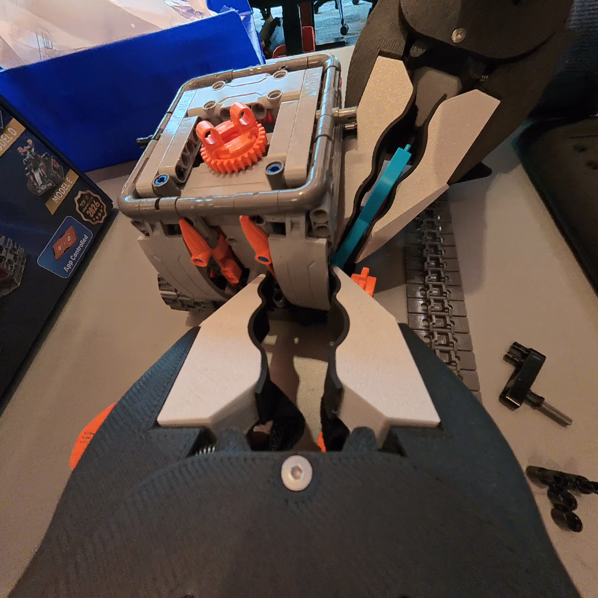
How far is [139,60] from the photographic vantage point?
0.23 meters

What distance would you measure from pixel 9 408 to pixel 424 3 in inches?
14.01

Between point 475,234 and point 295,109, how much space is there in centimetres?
17.6

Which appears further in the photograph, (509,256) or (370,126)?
(509,256)

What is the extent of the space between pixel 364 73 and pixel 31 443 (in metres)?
0.31

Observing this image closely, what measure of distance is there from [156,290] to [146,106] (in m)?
0.20

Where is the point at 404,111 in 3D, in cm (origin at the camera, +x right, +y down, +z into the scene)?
(5.5, -9.7, 13.0)

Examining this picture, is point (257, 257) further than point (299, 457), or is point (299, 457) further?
point (257, 257)

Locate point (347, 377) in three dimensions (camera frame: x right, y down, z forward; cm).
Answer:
(1.4, 2.3, 7.3)

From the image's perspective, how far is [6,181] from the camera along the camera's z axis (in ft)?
0.60

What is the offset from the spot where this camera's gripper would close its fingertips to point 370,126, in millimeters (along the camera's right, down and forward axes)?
(39, -78, -16)

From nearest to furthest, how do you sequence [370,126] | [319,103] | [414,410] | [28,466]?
[414,410] < [319,103] < [370,126] < [28,466]

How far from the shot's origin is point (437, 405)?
0.07m

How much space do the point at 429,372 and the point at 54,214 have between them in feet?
0.98

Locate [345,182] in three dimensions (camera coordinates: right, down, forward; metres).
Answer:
(0.027, -0.068, 0.145)

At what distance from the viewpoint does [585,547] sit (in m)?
0.12

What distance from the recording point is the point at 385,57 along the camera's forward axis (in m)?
0.13

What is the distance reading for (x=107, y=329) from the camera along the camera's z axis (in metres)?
0.21

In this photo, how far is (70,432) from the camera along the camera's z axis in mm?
172

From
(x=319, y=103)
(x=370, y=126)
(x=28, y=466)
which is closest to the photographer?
(x=319, y=103)

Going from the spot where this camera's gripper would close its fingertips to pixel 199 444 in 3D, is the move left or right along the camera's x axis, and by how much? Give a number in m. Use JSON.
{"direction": "left", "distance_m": 0.024}

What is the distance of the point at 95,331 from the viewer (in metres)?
0.21

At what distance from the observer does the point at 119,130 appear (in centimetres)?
28.0

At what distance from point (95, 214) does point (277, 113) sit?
23.3 cm

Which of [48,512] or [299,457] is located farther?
[48,512]

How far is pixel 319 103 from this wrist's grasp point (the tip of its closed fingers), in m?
0.08

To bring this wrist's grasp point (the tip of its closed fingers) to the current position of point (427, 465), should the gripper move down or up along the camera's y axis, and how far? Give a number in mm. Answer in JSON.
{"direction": "down", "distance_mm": 51}
